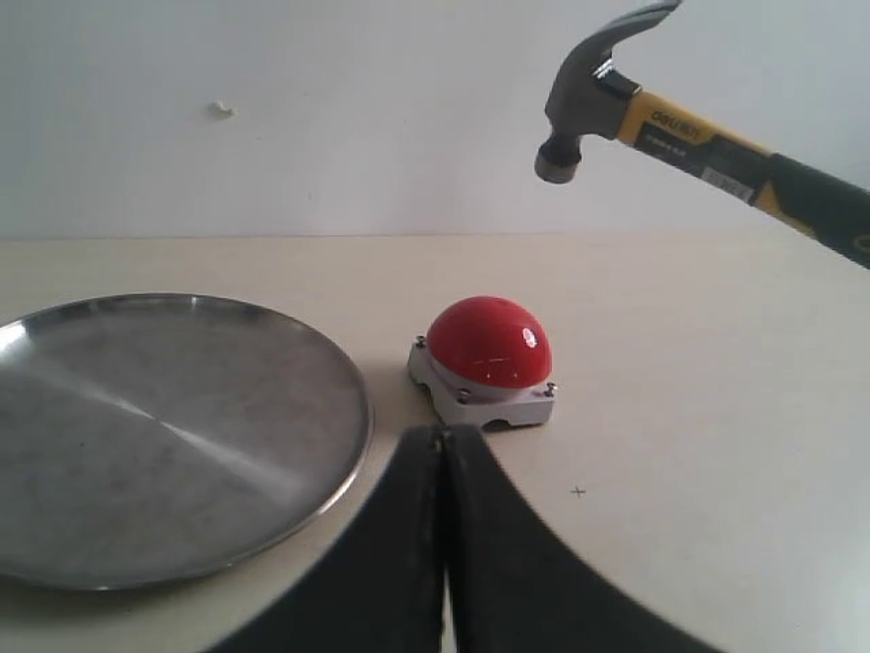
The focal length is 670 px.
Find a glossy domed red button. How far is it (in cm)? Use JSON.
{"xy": [484, 339], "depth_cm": 45.1}
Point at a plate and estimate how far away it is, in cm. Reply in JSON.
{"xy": [180, 429], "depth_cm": 41.1}
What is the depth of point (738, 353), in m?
0.638
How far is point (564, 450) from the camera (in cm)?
46.5
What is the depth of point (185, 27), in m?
0.548
